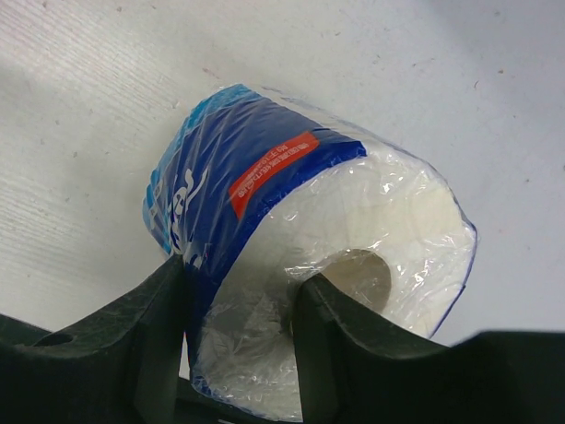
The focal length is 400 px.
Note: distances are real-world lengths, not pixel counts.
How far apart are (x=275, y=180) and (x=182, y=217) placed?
4.4 centimetres

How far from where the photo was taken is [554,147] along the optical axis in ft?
1.30

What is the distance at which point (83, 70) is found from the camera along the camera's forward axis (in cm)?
22.2

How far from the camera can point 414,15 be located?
0.31 metres

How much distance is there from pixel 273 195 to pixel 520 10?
357mm

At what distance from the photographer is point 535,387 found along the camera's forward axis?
32 mm

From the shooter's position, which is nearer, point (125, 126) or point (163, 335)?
point (163, 335)

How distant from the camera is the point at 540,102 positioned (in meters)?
0.38

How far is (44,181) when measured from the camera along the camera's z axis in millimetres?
224

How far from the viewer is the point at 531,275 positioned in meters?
0.42

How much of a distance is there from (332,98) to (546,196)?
25.5 cm

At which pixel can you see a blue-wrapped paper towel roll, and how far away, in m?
(272, 169), 0.108 m

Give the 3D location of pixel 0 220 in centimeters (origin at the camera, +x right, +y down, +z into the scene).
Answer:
(-16.5, 0.5, 21.8)

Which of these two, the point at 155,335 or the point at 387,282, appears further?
the point at 387,282

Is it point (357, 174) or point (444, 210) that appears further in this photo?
point (444, 210)

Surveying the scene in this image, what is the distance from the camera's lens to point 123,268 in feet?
0.83

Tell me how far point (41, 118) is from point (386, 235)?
204 mm

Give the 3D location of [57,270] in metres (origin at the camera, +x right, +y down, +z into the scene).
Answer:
(-0.140, 0.037, 0.236)
